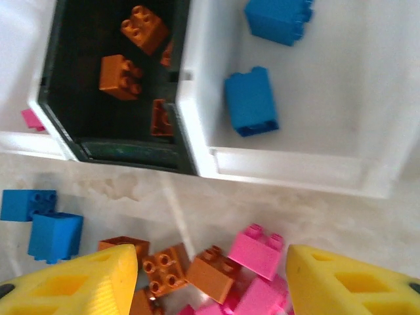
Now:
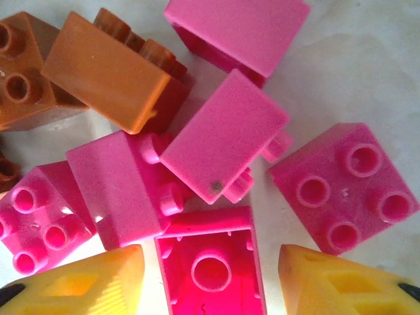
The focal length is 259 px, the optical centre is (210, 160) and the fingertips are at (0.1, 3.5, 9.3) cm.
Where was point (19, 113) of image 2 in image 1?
[171, 290]
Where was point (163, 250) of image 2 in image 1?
out of view
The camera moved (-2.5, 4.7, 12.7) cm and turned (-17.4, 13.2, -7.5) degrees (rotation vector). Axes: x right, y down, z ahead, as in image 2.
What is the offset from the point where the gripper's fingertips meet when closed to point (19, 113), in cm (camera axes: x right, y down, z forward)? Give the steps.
In image 1: (171, 290)
Lens distortion: small
Corrected for the turn = (171, 290) rotated by (17.4, -13.2, 7.5) degrees = (102, 198)
Parallax in y = 198 - 113 = 85 px
Pixels from centre = 198 - 160 = 38 px
Depth = (focal length · move down - pixels from centre · move ahead) / parallax = (259 · 4.7 - 38 · 12.7) / 85 = (1217.3 - 482.6) / 85 = 734.7 / 85 = 8.6 cm
Right of the camera = (x - centre x) · depth / focal length = (19 - 210) · 8.6 / 259 = -6.3 cm
Down from the camera = (y - centre y) · depth / focal length = (113 - 160) · 8.6 / 259 = -1.6 cm
Offset = (right, down, depth) - fingertips = (-6.3, -1.6, 8.6) - (0.1, 3.5, 9.3) = (-6.4, -5.1, -0.7) cm
Between the fingers? no
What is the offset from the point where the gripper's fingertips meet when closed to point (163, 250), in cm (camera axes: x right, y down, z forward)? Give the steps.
In image 1: out of view, so can't triangulate
Estimated depth ≈ 8.2 cm
Right of the camera = (x - centre x) · depth / focal length = (163 - 210) · 8.2 / 259 = -1.5 cm
Down from the camera = (y - centre y) · depth / focal length = (250 - 160) · 8.2 / 259 = 2.8 cm
Offset = (right, down, depth) - fingertips = (-1.5, 2.8, 8.2) - (0.1, 3.5, 9.3) = (-1.6, -0.7, -1.1) cm
Between the fingers? maybe
